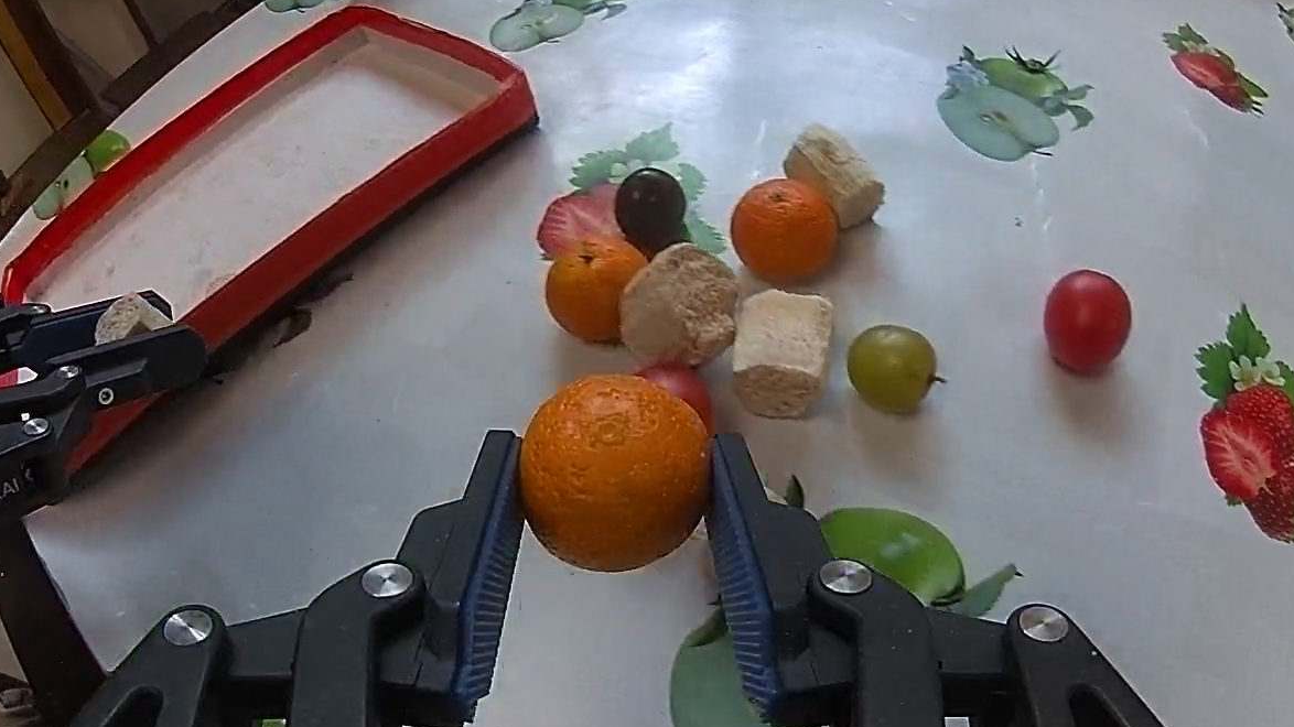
### Of the statements the dark fruit at x=649, y=201 is nearer or the orange at x=613, y=459 is nearer, regarding closeness to the lens, which one holds?
the orange is nearer

### If the image is turned a quarter turn counterclockwise, does the orange at x=613, y=459 end up lower or higher than the red tomato at x=1085, y=310?
lower

### If I stand where the camera is, which way do I move my hand to go from the red tomato at x=1085, y=310 to the orange at x=613, y=459, right or left?
left

### If your eyes travel down the frame, which of the orange at x=613, y=459 or the dark fruit at x=649, y=201 is the final one they meet?
the orange

